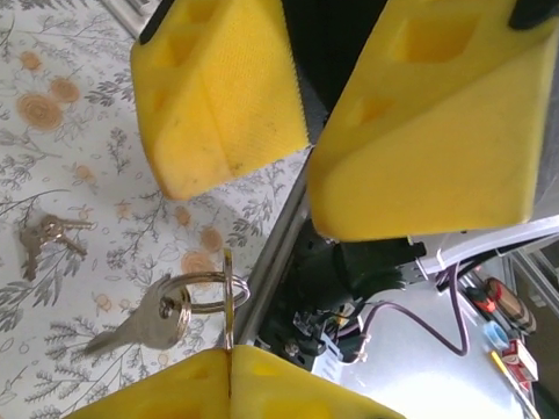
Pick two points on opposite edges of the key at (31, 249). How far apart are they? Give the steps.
True size ~ 4.1 cm
Opposite edges: (31, 228), (31, 280)
Apparent size = 280 - 228 = 52 px
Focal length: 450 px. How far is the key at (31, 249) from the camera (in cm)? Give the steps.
Depth = focal length * true size / apparent size = 450 * 4.1 / 52 = 35.5 cm
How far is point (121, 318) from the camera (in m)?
0.359
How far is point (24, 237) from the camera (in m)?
0.338
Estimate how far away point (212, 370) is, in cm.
8.1
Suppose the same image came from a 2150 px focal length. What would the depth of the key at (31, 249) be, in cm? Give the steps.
Depth = focal length * true size / apparent size = 2150 * 4.1 / 52 = 169.5 cm
